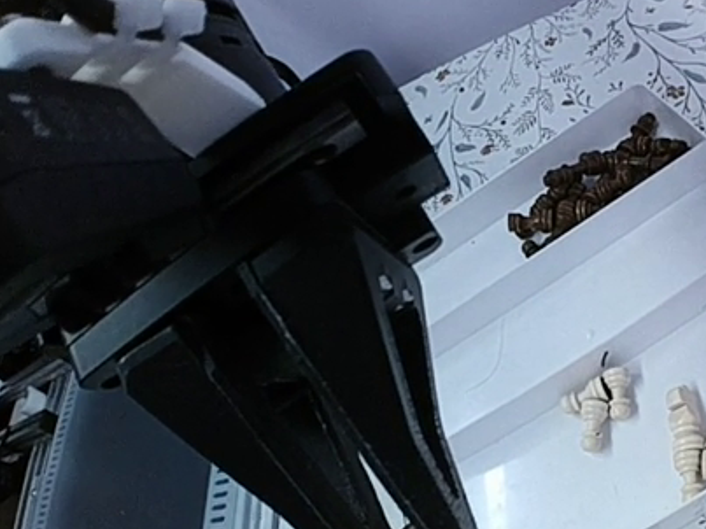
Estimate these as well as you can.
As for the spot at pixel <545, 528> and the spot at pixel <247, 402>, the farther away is the spot at pixel <545, 528>.
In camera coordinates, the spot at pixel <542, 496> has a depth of 29.8 cm.
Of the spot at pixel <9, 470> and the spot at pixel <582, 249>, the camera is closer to the spot at pixel <582, 249>.
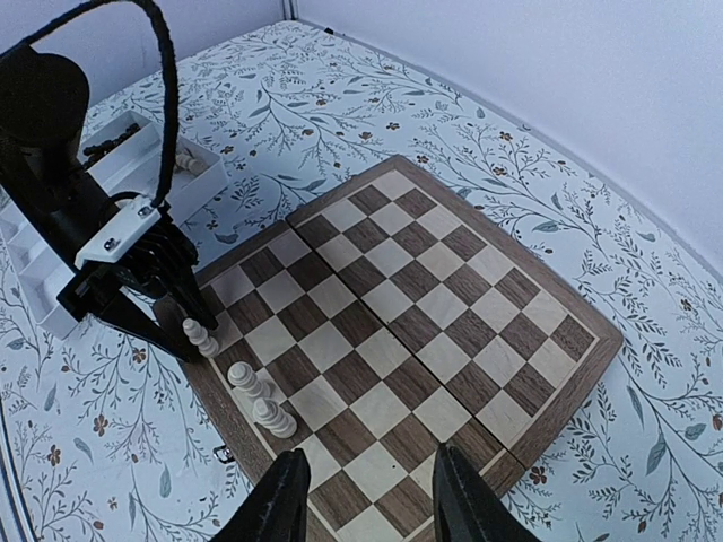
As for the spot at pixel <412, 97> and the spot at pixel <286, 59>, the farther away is the spot at pixel <286, 59>.
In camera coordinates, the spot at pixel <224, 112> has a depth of 50.9 cm.
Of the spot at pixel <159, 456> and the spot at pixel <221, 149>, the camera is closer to the spot at pixel <159, 456>.
